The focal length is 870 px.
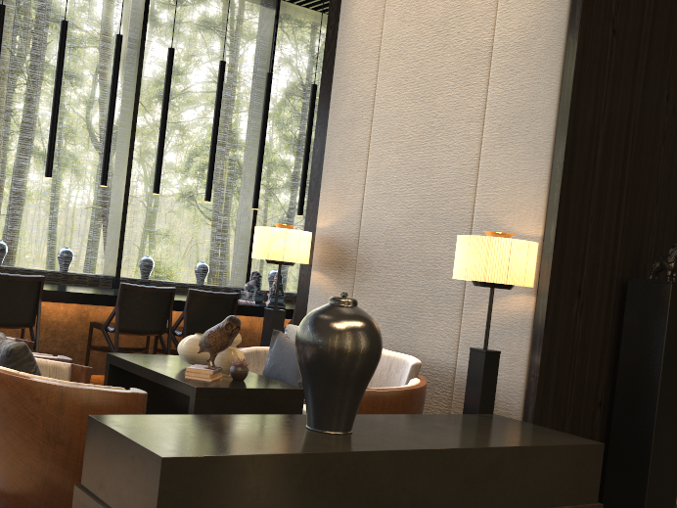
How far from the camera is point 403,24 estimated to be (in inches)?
209

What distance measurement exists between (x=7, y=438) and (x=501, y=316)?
2482 millimetres

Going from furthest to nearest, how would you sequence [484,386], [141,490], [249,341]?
[249,341]
[484,386]
[141,490]

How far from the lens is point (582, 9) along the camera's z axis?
422 centimetres

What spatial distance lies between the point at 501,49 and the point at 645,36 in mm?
704

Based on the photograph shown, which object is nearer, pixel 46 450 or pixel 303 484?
pixel 303 484

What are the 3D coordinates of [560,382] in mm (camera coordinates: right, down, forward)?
(1076, 626, 4280)

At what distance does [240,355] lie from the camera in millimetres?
4132

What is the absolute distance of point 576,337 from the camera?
4335 millimetres

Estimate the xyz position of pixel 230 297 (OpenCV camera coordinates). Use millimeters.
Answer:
(-871, 347, 6929)

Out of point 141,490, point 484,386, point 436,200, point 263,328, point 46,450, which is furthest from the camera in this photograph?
point 263,328

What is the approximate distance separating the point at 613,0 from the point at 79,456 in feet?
10.7

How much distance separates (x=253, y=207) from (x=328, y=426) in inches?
203

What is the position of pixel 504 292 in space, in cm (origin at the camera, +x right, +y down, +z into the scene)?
(84, 19, 444)

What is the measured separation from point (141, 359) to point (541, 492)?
6.98 feet

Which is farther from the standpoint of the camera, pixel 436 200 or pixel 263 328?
pixel 263 328

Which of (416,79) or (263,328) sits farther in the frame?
(263,328)

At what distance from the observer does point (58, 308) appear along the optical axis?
6909 millimetres

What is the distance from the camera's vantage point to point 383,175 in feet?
17.4

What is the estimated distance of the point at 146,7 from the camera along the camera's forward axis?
8515 millimetres

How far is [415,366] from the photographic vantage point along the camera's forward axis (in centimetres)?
442

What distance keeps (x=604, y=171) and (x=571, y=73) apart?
52 centimetres

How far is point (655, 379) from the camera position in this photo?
14.1ft
